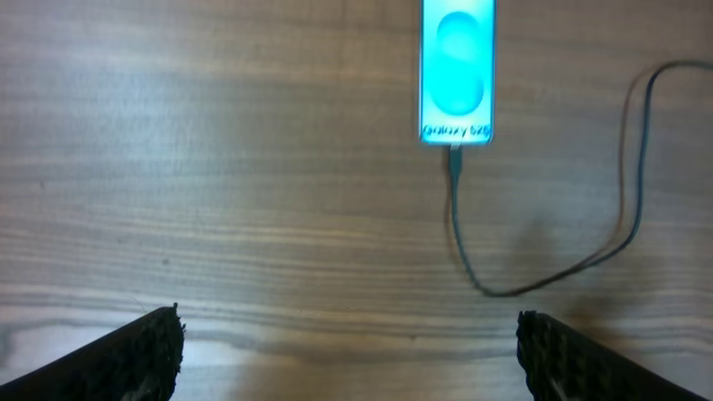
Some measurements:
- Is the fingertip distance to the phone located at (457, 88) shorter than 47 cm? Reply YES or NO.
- YES
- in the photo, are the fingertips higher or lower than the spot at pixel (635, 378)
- higher
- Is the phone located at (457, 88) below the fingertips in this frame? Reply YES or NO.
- NO
